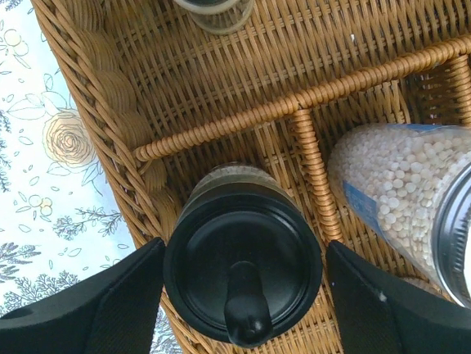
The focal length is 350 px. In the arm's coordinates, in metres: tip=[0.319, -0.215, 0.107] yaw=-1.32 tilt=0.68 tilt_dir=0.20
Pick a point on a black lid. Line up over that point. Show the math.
Black lid: pixel (242, 243)
Spot straight below the gripper: (247, 244)
Offset right in the image ~ -0.002 m
Offset up in the image ~ 0.007 m
Image right, in the arm's axes = (cos(yaw), sin(yaw)) = (cos(-1.32), sin(-1.32)) = (0.248, -0.969)
Image up, in the arm's axes = (-sin(yaw), cos(yaw)) = (0.969, 0.248)
Move = offset right * image right + offset up * image up = -0.002 * (0.248, -0.969) + 0.007 * (0.969, 0.248) = (0.006, 0.004) m
New position = tip + move = (0.319, -0.215) + (0.006, 0.004) = (0.325, -0.211) m
Distance to move = sqrt(0.006**2 + 0.004**2) = 0.007 m
Lined up before the move (within 0.02 m)? 0.007 < 0.02, so yes
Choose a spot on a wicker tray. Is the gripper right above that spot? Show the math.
Wicker tray: pixel (196, 100)
Spot straight below the gripper: (247, 244)
Offset right in the image ~ -0.030 m
Offset up in the image ~ 0.067 m
Image right, in the arm's axes = (cos(yaw), sin(yaw)) = (cos(-1.32), sin(-1.32)) = (0.248, -0.969)
Image up, in the arm's axes = (-sin(yaw), cos(yaw)) = (0.969, 0.248)
Move = offset right * image right + offset up * image up = -0.030 * (0.248, -0.969) + 0.067 * (0.969, 0.248) = (0.057, 0.046) m
New position = tip + move = (0.319, -0.215) + (0.057, 0.046) = (0.376, -0.169) m
Distance to move = sqrt(0.057**2 + 0.046**2) = 0.073 m
Lined up (within 0.02 m)? 0.073 >= 0.02, so no
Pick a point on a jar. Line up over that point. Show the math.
Jar: pixel (415, 175)
Spot straight below the gripper: (247, 244)
Offset right in the image ~ 0.059 m
Offset up in the image ~ 0.031 m
Image right, in the arm's axes = (cos(yaw), sin(yaw)) = (cos(-1.32), sin(-1.32)) = (0.248, -0.969)
Image up, in the arm's axes = (-sin(yaw), cos(yaw)) = (0.969, 0.248)
Move = offset right * image right + offset up * image up = 0.059 * (0.248, -0.969) + 0.031 * (0.969, 0.248) = (0.045, -0.049) m
New position = tip + move = (0.319, -0.215) + (0.045, -0.049) = (0.364, -0.264) m
Distance to move = sqrt(0.045**2 + (-0.049)**2) = 0.067 m
Lined up before the move (within 0.02 m)? 0.067 >= 0.02, so no
